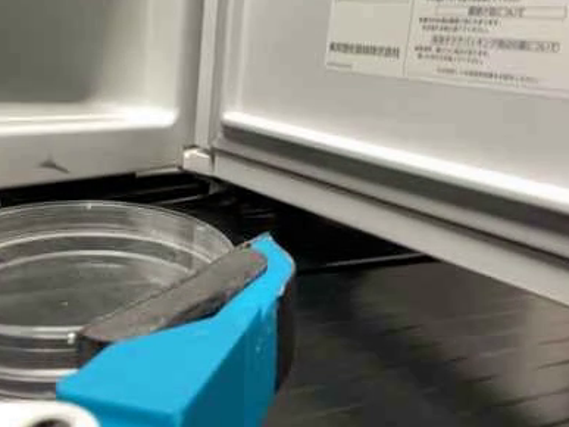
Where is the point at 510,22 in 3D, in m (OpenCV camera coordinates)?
(0.094, -0.079, 0.276)

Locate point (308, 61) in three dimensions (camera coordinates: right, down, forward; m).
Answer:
(0.013, -0.087, 0.375)

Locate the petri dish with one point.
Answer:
(49,283)

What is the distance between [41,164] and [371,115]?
0.197 metres

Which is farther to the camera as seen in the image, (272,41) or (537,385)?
(272,41)

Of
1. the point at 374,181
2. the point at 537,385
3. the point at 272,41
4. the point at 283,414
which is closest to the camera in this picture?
the point at 283,414

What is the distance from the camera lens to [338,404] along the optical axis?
25.8cm

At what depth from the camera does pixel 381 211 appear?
13.42 inches

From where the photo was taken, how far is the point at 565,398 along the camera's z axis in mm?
278

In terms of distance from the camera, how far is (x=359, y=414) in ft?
0.827

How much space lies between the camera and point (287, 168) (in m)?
0.395

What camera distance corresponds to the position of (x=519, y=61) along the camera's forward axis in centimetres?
27.5

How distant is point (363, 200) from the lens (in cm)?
35.0

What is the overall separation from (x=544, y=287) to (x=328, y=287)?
125 millimetres

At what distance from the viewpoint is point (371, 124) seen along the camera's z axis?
0.343m

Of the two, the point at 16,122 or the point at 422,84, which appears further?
the point at 16,122

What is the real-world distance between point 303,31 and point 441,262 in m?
0.173

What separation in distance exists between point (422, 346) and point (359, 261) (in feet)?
0.385
